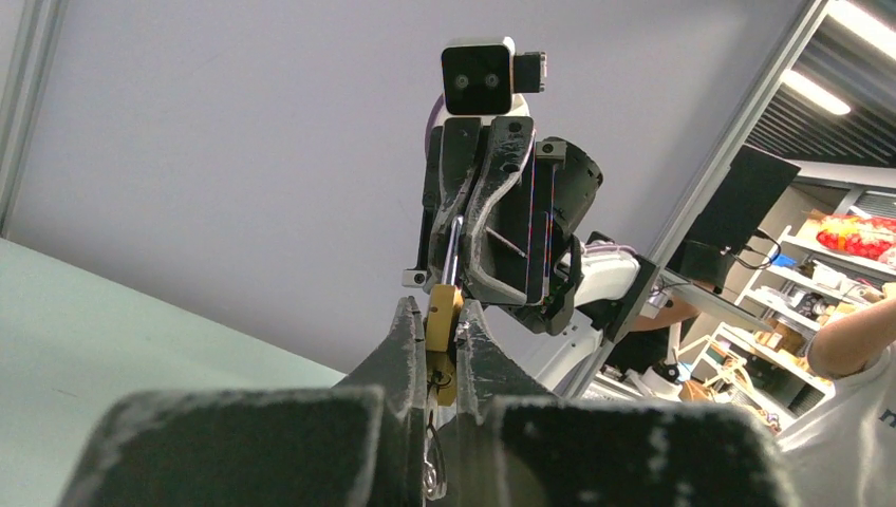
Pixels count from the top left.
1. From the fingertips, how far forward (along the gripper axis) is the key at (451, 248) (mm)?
26 millimeters or so.
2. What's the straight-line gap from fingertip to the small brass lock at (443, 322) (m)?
That's about 0.028 meters.
